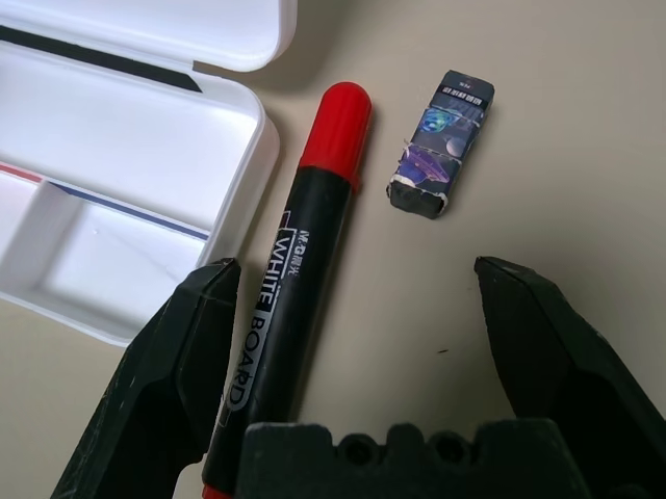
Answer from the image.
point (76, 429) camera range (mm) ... 125
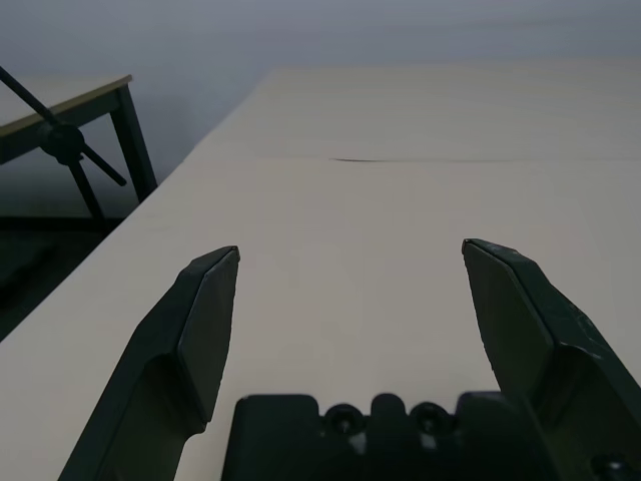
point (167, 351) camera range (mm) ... 79
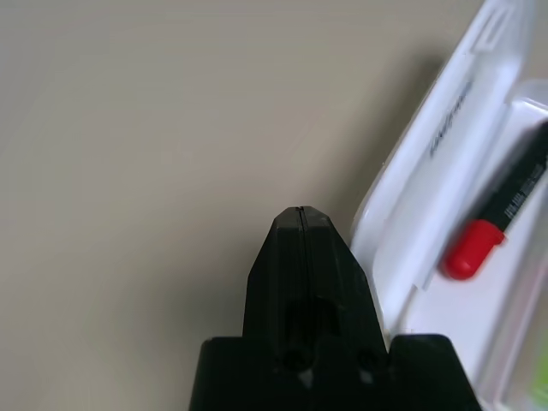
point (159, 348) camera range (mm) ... 164
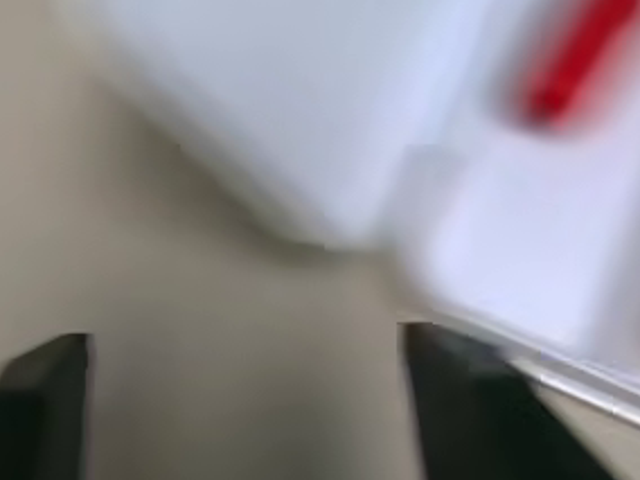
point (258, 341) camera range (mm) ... 192
